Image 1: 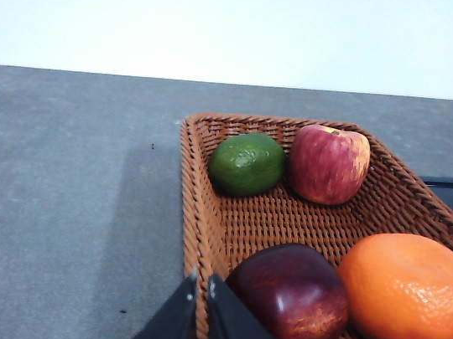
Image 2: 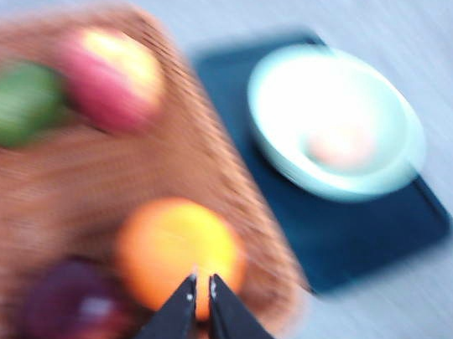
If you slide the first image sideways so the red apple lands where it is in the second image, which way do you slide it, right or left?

left

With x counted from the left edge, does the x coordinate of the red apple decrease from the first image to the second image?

yes

